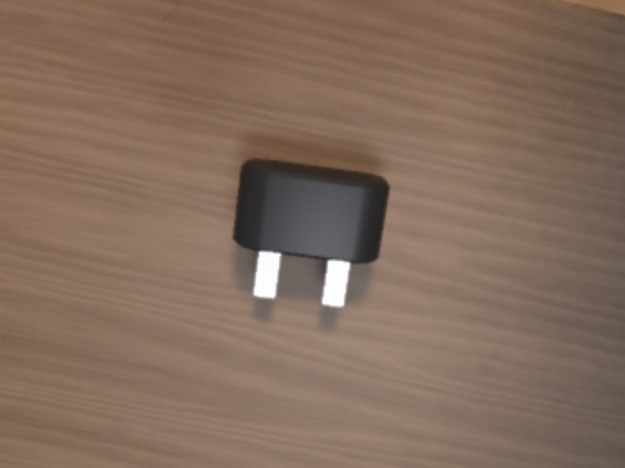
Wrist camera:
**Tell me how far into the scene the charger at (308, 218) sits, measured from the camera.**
0.228 m

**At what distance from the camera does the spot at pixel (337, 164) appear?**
0.249 m

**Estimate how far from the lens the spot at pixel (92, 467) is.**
0.273 m

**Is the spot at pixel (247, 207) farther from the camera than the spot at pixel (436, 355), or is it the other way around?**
the spot at pixel (436, 355)

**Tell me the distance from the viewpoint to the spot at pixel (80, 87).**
0.242 m

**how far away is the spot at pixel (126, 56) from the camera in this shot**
0.240 m

